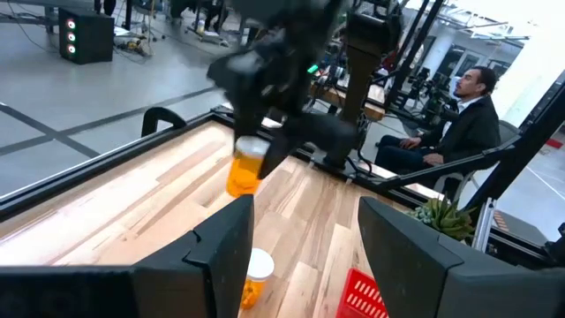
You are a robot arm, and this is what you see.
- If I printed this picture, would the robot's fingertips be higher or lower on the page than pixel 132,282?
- higher
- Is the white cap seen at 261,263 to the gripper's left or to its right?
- left
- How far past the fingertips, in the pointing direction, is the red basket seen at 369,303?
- 7.9 inches
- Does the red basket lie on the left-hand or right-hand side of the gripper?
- right
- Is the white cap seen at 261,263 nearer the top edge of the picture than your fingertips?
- no
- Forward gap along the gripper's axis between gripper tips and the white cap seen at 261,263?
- 7.5 inches
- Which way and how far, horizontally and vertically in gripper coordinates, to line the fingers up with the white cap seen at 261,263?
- 1.5 inches to the left and 7.2 inches down
